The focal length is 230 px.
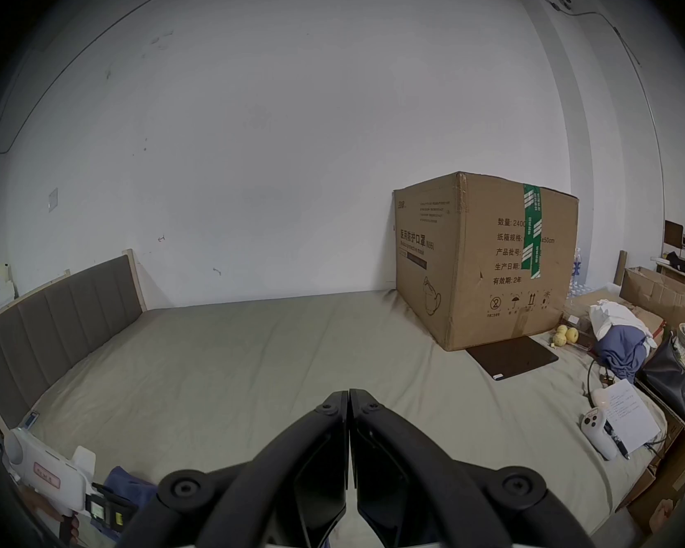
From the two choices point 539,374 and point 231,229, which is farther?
point 231,229

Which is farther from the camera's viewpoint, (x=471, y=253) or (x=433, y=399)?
(x=471, y=253)

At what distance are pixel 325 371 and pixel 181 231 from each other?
1058 mm

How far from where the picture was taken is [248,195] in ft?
3.40

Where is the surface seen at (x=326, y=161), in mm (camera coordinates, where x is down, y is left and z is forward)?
(-530, 80, 1026)

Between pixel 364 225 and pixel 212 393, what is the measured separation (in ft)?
3.08

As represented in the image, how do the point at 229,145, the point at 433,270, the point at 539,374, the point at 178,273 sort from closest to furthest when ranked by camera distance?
1. the point at 539,374
2. the point at 433,270
3. the point at 229,145
4. the point at 178,273

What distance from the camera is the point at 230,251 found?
1.09m

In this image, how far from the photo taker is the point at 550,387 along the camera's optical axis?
0.38 m

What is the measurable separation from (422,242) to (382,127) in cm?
64.7

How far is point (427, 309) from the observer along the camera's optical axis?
2.491 feet

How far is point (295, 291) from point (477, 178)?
0.95m

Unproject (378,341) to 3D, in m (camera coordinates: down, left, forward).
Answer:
(0.208, -0.110, 0.701)

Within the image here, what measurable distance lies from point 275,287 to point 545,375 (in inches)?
45.83

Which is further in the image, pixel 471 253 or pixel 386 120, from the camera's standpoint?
pixel 386 120

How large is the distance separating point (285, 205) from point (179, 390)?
34.52 inches

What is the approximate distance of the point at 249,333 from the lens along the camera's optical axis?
2.590 feet

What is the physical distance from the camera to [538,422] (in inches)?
11.63

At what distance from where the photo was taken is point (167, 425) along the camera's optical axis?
0.35m

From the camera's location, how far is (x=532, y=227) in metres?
0.52

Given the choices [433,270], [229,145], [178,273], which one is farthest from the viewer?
[178,273]

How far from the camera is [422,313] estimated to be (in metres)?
0.81

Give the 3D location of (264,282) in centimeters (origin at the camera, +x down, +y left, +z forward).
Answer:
(4.0, 39.9, 114.7)
